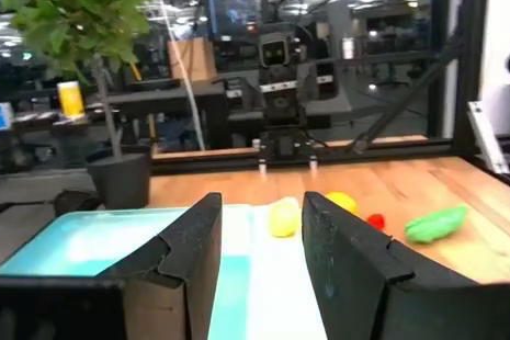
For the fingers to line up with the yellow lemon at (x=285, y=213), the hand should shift 6.2 centimetres to the right.
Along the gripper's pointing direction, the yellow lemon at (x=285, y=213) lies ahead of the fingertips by 32.6 centimetres.
